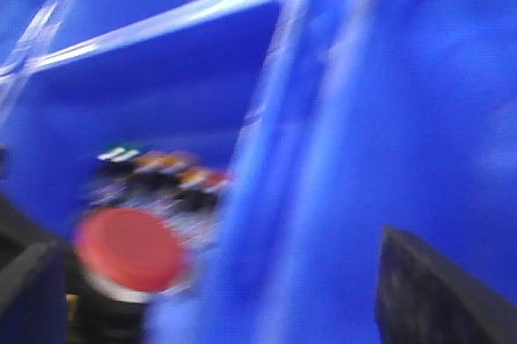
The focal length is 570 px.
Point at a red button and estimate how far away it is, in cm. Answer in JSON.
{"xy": [132, 251], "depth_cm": 18.3}
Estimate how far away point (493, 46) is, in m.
0.338
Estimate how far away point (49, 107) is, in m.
0.637
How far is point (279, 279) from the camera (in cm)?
23.1
